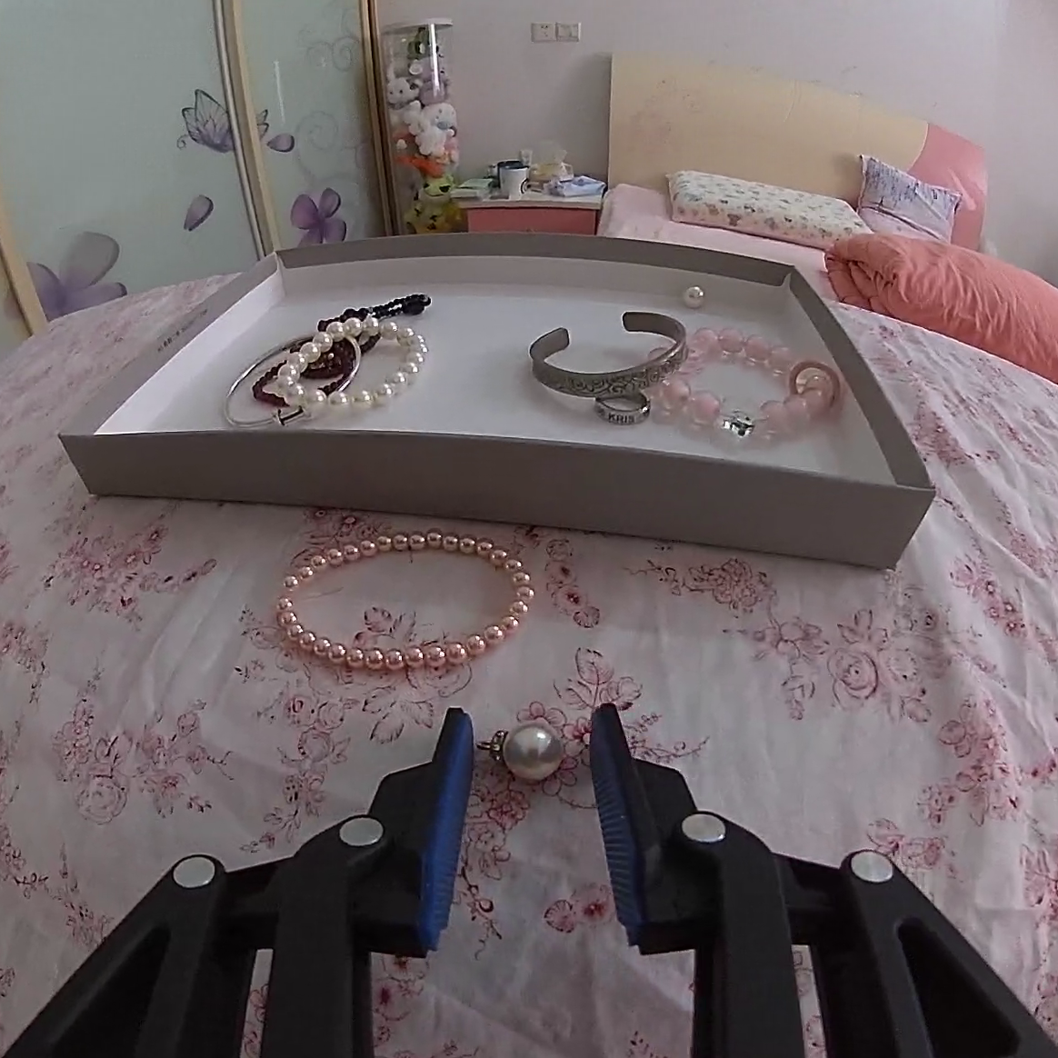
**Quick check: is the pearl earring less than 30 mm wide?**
yes

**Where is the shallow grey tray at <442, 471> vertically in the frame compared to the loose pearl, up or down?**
down

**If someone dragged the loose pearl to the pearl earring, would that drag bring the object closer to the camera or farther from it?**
closer

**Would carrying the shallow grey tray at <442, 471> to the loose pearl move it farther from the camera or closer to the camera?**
farther

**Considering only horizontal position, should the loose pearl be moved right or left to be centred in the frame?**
left

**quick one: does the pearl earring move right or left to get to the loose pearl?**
right

